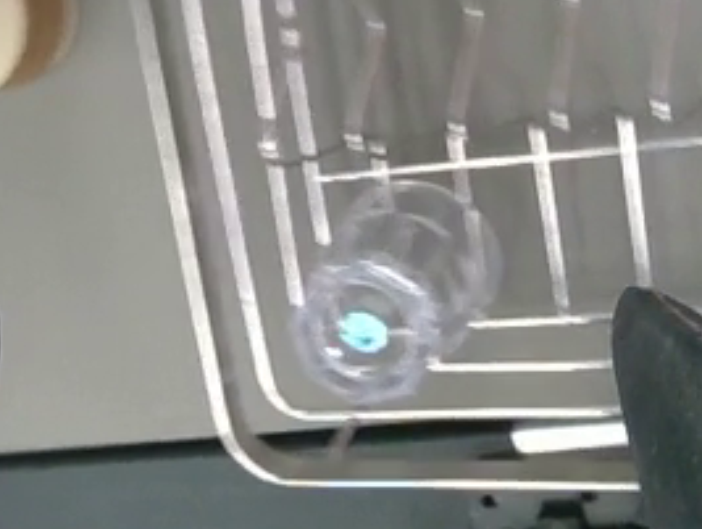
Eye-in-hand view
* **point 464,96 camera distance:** 395 millimetres
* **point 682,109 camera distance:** 374 millimetres
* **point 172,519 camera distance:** 494 millimetres
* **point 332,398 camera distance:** 452 millimetres
